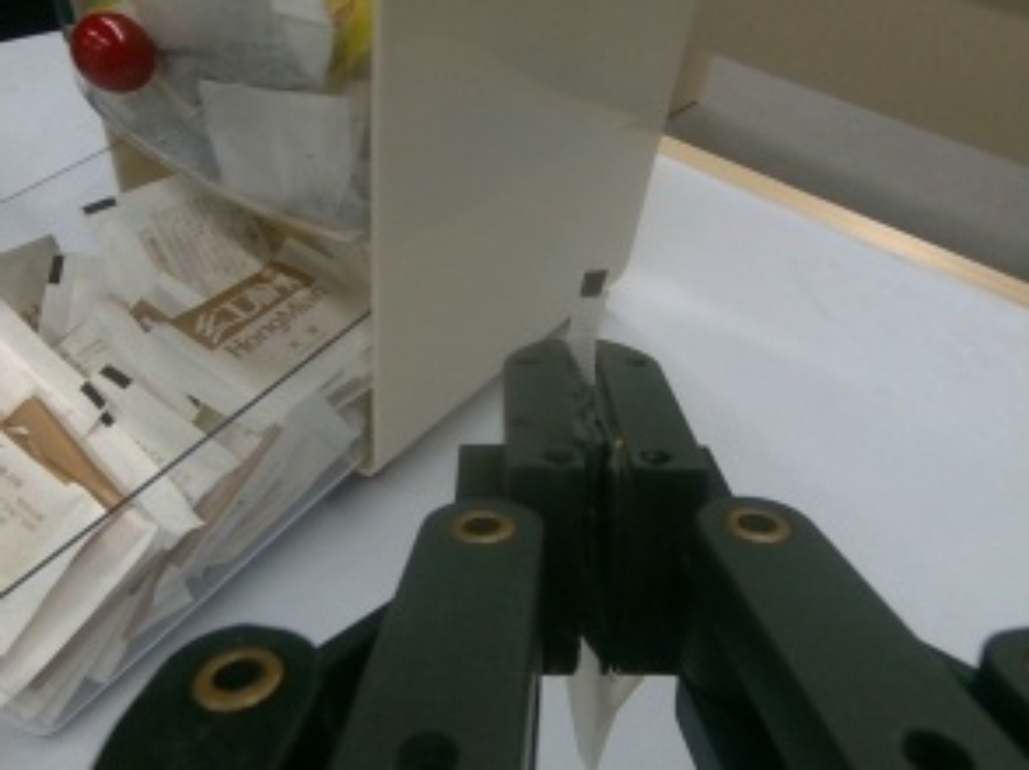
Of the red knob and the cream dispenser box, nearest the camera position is the red knob.
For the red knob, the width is 1.8 centimetres.
